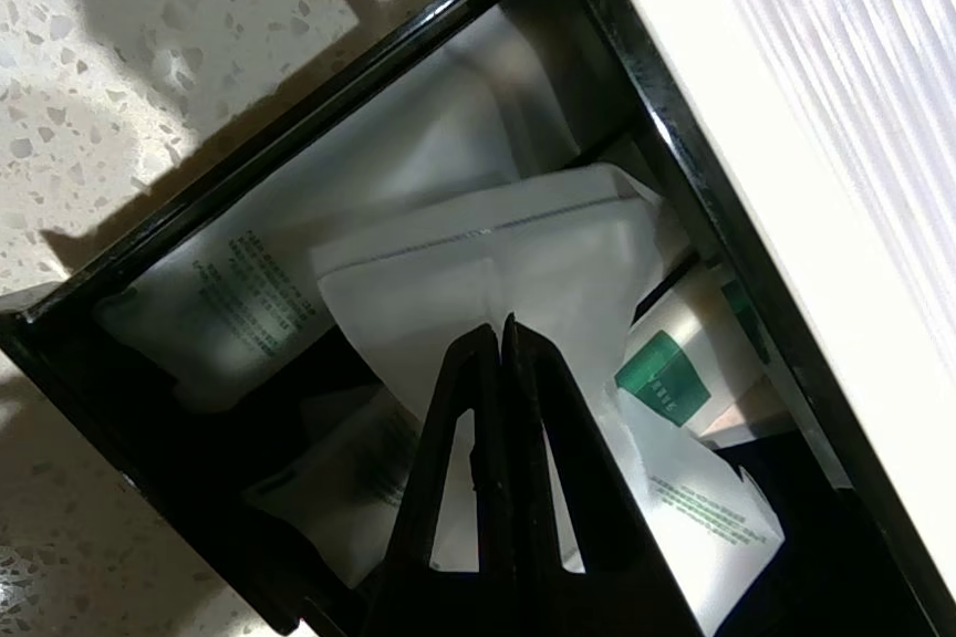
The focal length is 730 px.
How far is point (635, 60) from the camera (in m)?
0.125
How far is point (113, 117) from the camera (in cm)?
16.8
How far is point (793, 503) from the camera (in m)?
0.202
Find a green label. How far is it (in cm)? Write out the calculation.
Pixel: (658, 378)
Opposite edges: (645, 403), (689, 359)
Apparent size = sqrt((689 - 645)^2 + (403 - 359)^2) = 62 px
Real size ≈ 1.5 cm
Distance from the camera = focal length * real size / apparent size = 730 * 1.5 / 62 = 17.7 cm
